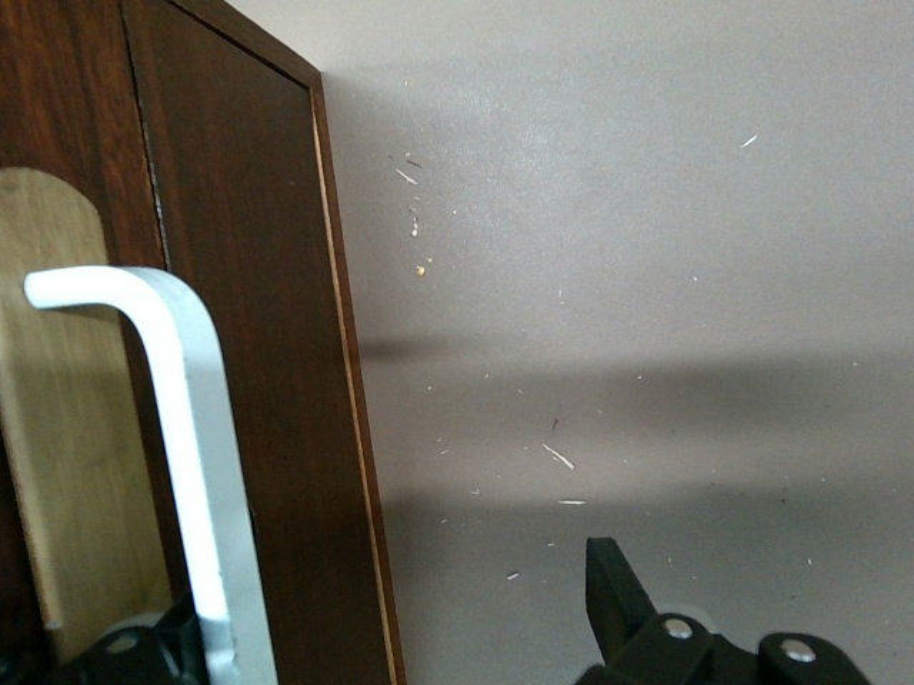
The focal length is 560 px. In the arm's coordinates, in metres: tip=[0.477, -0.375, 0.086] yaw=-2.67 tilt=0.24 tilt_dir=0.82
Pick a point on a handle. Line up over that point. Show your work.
Handle: at (194, 471)
Where the gripper would land: (486, 446)
Offset right in the picture ≈ -0.025 m
Offset up in the picture ≈ 0.050 m, ignoring height (the point only appears below the landing spot because of the viewpoint)
Picture right, in the arm's axes = (cos(yaw), sin(yaw)) = (cos(-2.67), sin(-2.67)) = (-0.891, -0.454)
Picture up, in the arm's axes = (-sin(yaw), cos(yaw)) = (0.454, -0.891)
Move = offset right × picture right + offset up × picture up = -0.025 × (-0.891, -0.454) + 0.050 × (0.454, -0.891) = (0.045, -0.033) m
Target = tip + move = (0.477, -0.375) + (0.045, -0.033) = (0.522, -0.408) m
Length of the move = √(0.045² + (-0.033)²) = 0.056 m
Already lined up (within 0.02 m)? 0.056 ≥ 0.02, so no
